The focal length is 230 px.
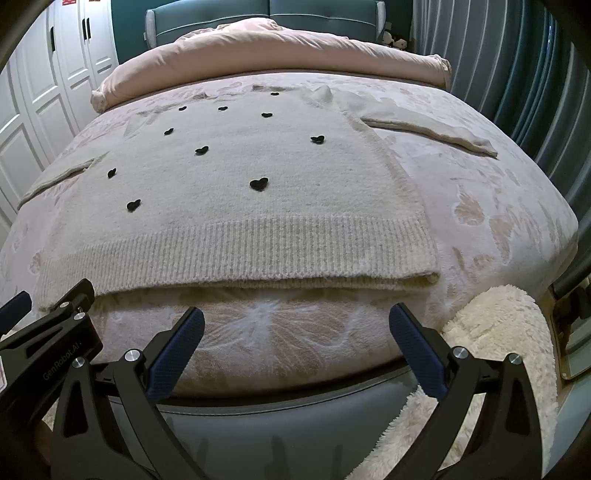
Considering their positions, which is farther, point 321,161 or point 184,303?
point 321,161

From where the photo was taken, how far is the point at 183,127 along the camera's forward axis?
350 mm

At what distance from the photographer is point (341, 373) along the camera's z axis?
16.2cm

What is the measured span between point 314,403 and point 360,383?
0.043m

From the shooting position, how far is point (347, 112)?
0.366m

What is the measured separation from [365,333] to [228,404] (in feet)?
0.434

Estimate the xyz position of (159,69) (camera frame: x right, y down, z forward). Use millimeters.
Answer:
(-527, -663, 577)

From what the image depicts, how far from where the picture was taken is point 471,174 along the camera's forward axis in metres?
0.300

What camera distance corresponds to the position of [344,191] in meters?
0.232

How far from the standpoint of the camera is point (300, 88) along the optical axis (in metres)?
0.464

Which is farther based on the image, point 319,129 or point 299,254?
point 319,129

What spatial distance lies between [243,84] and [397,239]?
0.646 m

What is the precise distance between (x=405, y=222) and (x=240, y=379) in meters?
0.202

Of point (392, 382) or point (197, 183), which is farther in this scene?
point (197, 183)

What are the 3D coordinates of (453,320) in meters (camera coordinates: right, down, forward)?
(0.155, 0.079, 0.172)

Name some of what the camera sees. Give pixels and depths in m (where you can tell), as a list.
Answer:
- teal headboard (266, 14)
- patterned blanket (480, 206): 0.247 m
- fluffy cream rug (498, 332)

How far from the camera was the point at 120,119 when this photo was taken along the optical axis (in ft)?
1.536

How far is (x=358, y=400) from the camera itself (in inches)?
5.94
